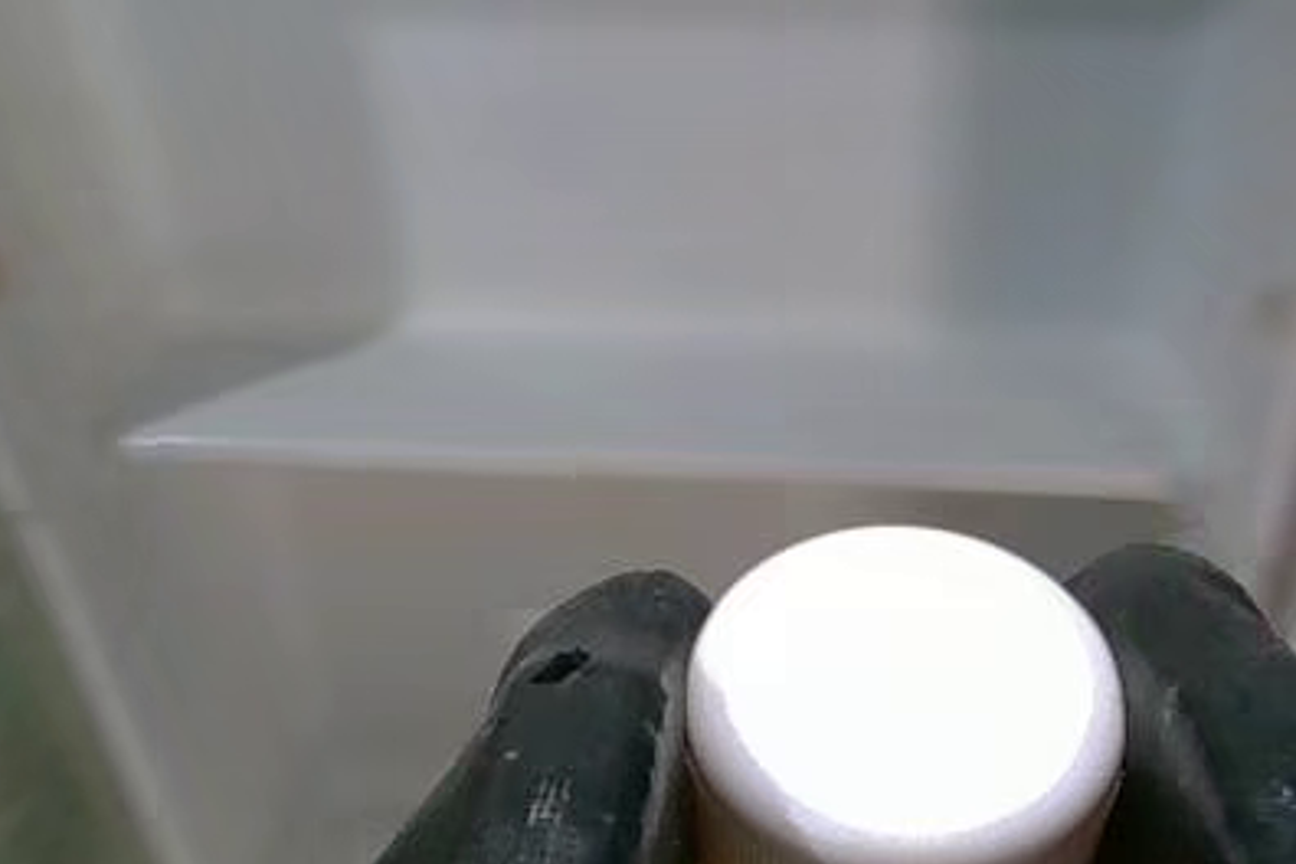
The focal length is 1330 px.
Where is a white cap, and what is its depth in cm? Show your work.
Position in the image: (904, 695)
Endpoints: (698, 769), (1117, 769)
Size in the image = 1117 - 698 = 419 px
Real size ≈ 2.4 cm
Distance = focal length * real size / size in the image = 1330 * 2.4 / 419 = 7.6 cm
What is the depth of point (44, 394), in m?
0.367
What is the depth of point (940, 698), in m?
0.078
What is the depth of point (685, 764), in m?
0.078
